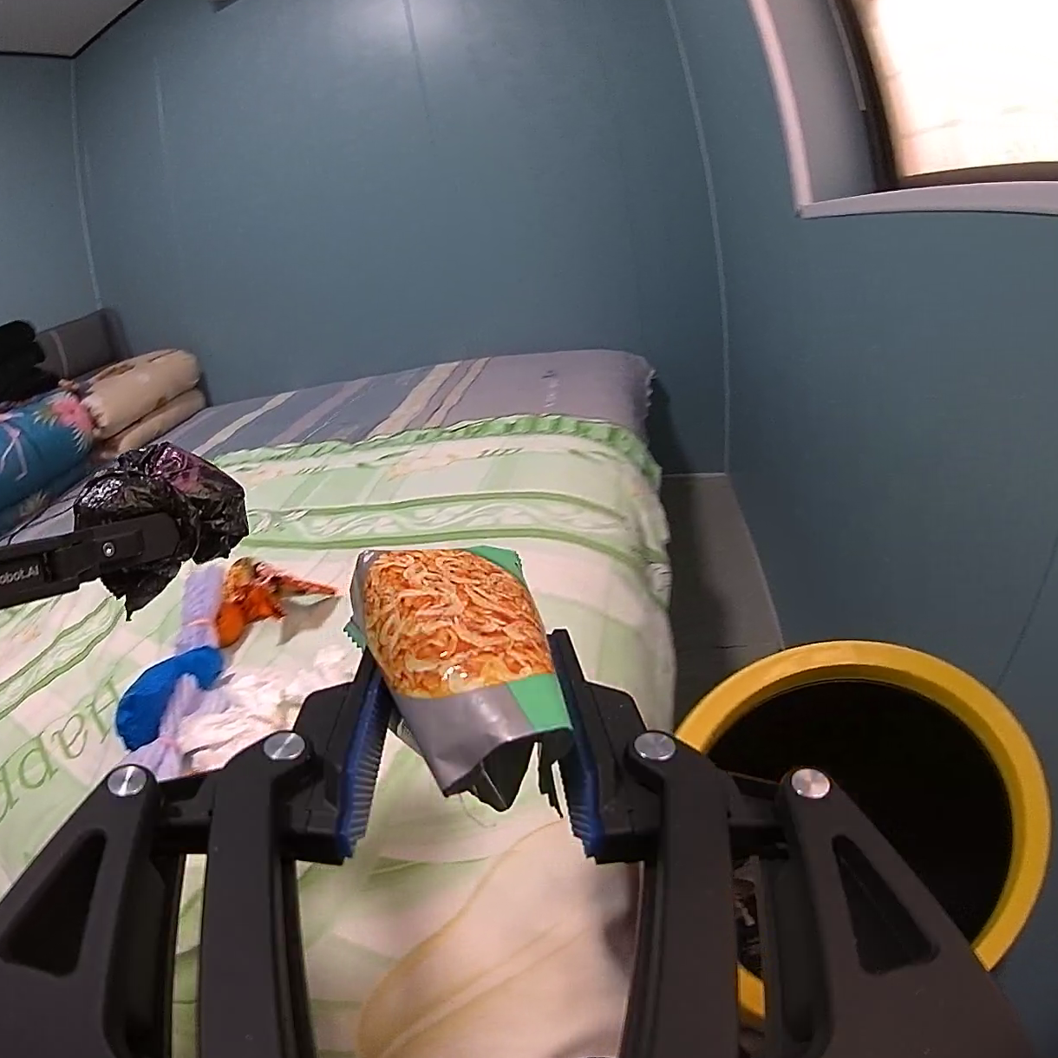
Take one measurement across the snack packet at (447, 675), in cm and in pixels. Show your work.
True span ≈ 3.3 cm
Edges: (391, 697), (547, 638)
Span in pixels = sqrt((547 - 391)^2 + (697 - 638)^2) = 167 px
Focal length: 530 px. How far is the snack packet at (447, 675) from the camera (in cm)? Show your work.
Distance from the camera = focal length * true span / span in pixels = 530 * 3.3 / 167 = 10.5 cm
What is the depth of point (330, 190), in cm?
162.3
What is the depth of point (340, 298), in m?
1.815
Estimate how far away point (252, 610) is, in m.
0.540
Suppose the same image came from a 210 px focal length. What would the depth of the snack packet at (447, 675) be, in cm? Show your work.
Distance from the camera = focal length * true span / span in pixels = 210 * 3.3 / 167 = 4.1 cm
